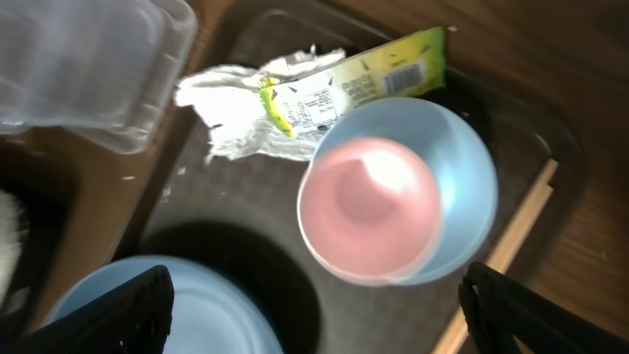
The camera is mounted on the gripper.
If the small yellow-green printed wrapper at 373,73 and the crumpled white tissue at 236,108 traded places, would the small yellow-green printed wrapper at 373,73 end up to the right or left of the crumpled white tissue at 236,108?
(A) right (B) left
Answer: B
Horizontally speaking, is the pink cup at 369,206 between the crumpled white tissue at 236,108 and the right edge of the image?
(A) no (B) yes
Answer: B
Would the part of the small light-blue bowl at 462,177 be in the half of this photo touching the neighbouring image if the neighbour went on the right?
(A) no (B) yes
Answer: B
